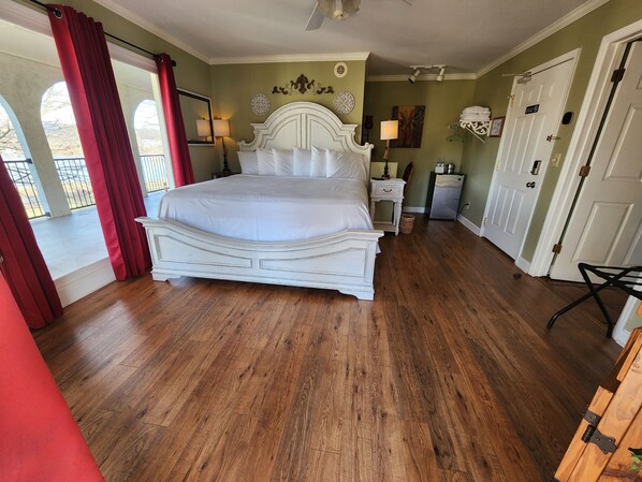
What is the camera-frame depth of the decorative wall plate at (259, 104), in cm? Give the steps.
Edges: (260, 93), (260, 116)
Actual size across the view ≈ 36.0 cm
Size in the image = 116 − 93 = 23 px
Focal length ≈ 270 px
Distance = focal length × actual size ÷ size in the image = 270 × 36.0 ÷ 23 = 422.6 cm
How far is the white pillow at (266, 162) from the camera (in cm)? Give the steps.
Edges: (264, 149), (266, 175)
Actual size across the view ≈ 36.4 cm
Size in the image = √((266 − 264)² + (175 − 149)²) = 26 px
Distance = focal length × actual size ÷ size in the image = 270 × 36.4 ÷ 26 = 378.0 cm
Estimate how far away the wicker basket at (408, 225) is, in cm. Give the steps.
Edges: (407, 214), (407, 234)
Actual size across the view ≈ 30.1 cm
Size in the image = 234 − 214 = 20 px
Distance = focal length × actual size ÷ size in the image = 270 × 30.1 ÷ 20 = 406.4 cm
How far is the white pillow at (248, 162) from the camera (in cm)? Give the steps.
Edges: (247, 151), (247, 174)
Actual size across the view ≈ 33.6 cm
Size in the image = 174 − 151 = 23 px
Distance = focal length × actual size ÷ size in the image = 270 × 33.6 ÷ 23 = 394.4 cm
